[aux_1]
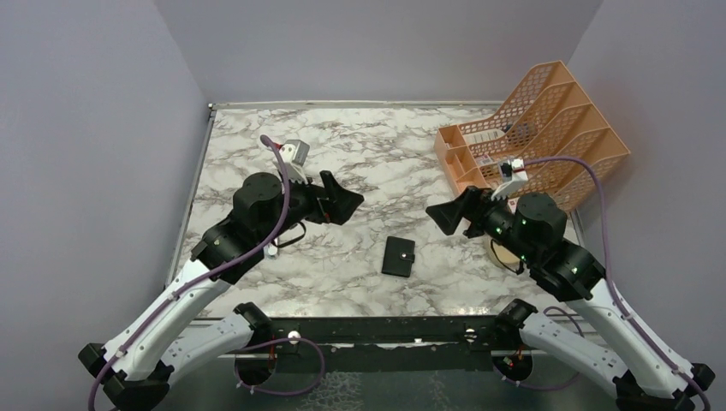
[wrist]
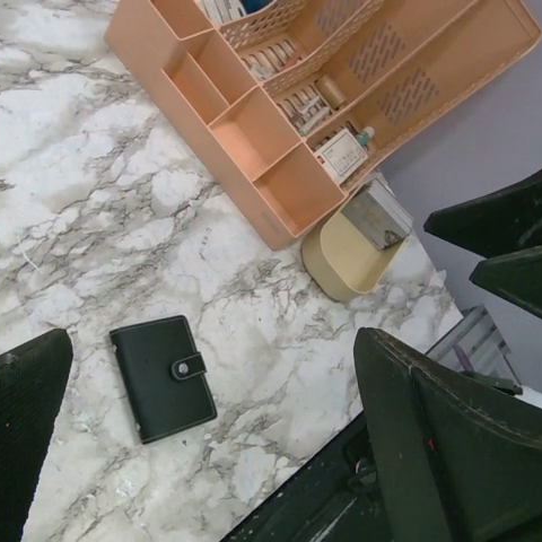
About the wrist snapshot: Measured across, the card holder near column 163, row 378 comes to three inches.
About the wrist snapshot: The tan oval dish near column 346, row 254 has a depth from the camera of twenty-six inches.
